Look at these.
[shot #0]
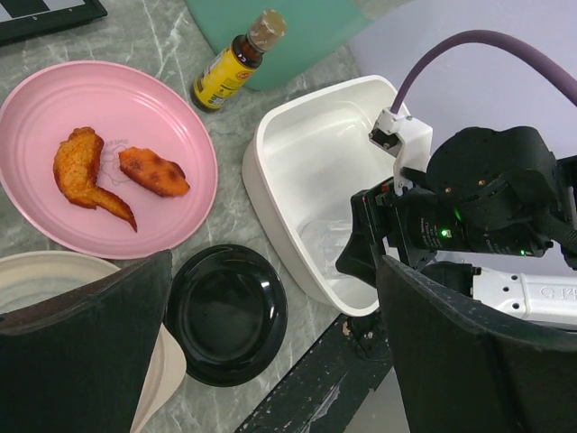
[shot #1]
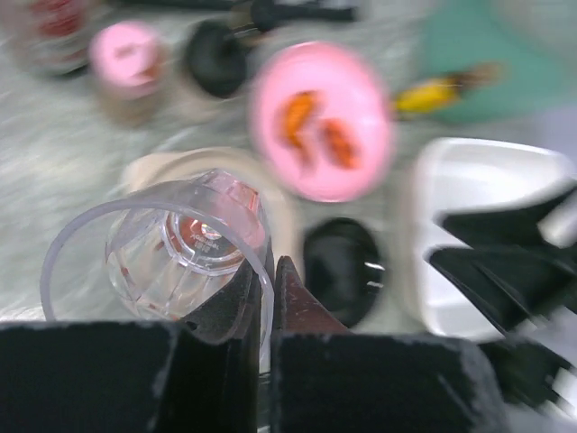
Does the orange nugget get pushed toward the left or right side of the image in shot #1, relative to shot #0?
right
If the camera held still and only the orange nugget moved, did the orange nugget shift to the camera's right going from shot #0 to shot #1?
yes
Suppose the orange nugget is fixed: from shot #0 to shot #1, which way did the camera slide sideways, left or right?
left
